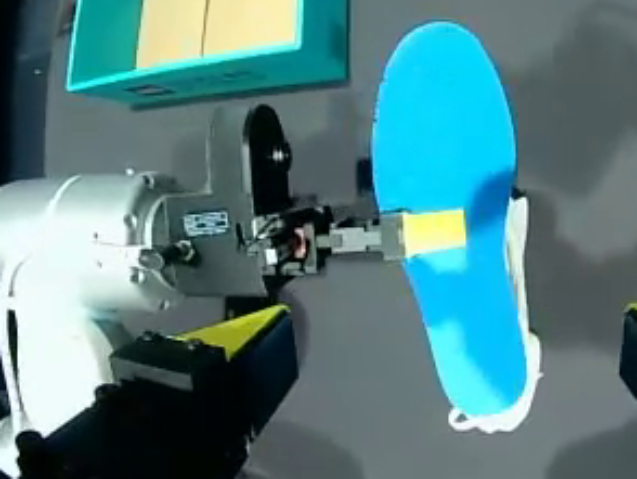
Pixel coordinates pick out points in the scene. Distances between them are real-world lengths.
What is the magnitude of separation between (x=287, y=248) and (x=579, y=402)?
0.442m

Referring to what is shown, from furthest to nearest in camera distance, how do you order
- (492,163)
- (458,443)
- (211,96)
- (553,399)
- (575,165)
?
1. (211,96)
2. (458,443)
3. (553,399)
4. (575,165)
5. (492,163)

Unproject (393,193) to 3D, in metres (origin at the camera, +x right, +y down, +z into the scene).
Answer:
(0.045, -0.027, 0.272)

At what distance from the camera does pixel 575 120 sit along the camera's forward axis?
1.425ft

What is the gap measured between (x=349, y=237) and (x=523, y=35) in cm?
35.9

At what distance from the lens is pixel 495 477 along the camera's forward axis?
53.0cm

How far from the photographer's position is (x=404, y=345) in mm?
549

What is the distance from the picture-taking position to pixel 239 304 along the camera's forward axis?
628 millimetres

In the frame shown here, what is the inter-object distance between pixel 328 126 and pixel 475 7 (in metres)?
0.227

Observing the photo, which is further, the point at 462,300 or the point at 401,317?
the point at 401,317

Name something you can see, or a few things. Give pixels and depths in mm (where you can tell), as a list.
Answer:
- shoe [516, 269]
- insole [440, 172]: 266 mm

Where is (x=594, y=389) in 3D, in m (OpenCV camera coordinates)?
(0.314, 0.198, 0.466)

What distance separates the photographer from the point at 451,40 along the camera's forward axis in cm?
25.6

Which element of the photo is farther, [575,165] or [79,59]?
[79,59]

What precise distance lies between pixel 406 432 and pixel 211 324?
30.6 centimetres

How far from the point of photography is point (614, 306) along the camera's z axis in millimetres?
445

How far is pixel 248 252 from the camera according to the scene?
0.254m

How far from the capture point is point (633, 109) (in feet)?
1.328
